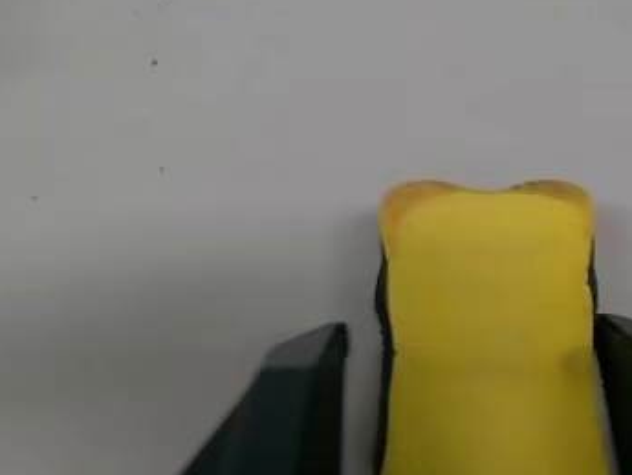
Straight-line distance, point (407, 376) to the yellow eraser at pixel (488, 430)? Answer in millimeters.

13 mm

Say the depth of the yellow eraser at pixel (488, 430).
A) 159 mm
B) 88 mm

B) 88 mm

Compute the depth of point (314, 435) in camera coordinates.
A) 17 mm
B) 36 mm
C) 77 mm

C) 77 mm

